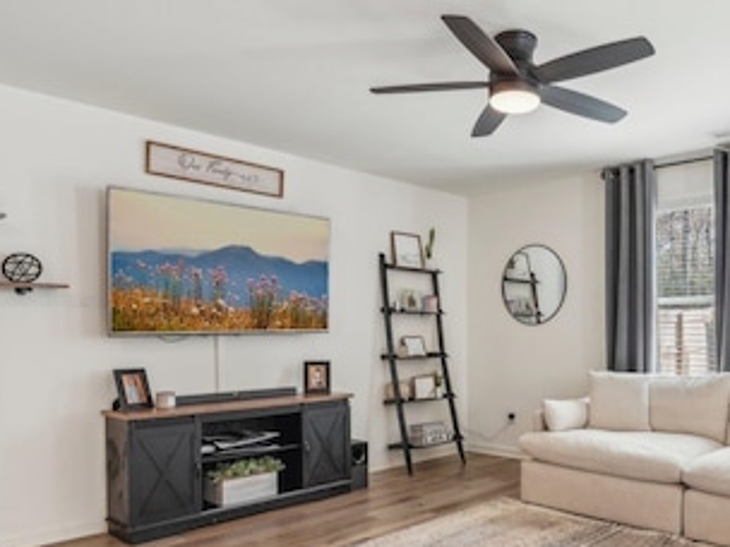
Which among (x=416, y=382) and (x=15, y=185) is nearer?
(x=15, y=185)

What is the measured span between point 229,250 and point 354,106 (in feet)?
4.45

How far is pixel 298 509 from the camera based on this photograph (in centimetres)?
419

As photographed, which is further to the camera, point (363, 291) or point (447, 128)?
point (363, 291)

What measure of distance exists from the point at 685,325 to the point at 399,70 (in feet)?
9.55

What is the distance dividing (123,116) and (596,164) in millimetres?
3269

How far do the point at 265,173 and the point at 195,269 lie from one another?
0.92 meters

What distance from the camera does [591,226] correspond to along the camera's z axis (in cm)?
494

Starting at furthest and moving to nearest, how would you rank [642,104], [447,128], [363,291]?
1. [363,291]
2. [447,128]
3. [642,104]

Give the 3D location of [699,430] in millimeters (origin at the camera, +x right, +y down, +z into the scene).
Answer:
(2177, 1023, 3584)

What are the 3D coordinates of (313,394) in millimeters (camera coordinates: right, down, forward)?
(-332, 914, 4716)

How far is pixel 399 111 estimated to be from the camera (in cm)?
377

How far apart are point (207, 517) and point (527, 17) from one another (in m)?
3.26

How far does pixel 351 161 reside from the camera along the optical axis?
5.02 metres

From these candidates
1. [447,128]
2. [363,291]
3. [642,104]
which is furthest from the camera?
[363,291]

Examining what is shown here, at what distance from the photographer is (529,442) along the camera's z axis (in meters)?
3.88

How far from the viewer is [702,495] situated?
2.98 meters

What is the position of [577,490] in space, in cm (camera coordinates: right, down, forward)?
(133, 136, 357)

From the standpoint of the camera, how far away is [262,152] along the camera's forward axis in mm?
4812

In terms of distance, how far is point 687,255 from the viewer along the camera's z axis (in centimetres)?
437

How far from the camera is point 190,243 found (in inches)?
170

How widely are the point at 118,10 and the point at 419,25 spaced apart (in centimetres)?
121
